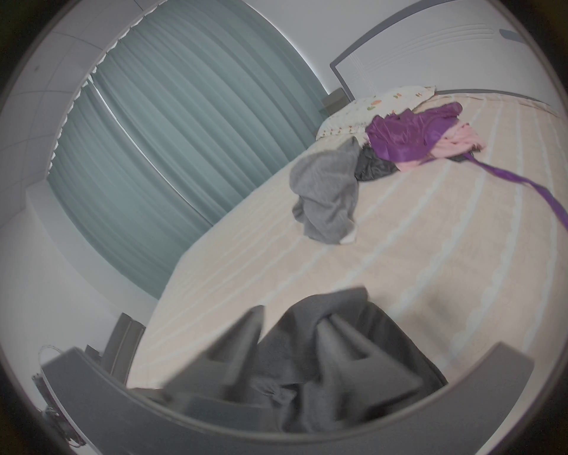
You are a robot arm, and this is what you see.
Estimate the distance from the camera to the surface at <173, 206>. The camera is 132.3 cm from the surface at <173, 206>.
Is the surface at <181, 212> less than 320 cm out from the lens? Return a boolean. True
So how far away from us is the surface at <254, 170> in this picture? Its depth is about 136.8 cm.
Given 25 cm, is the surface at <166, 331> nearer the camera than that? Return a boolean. False
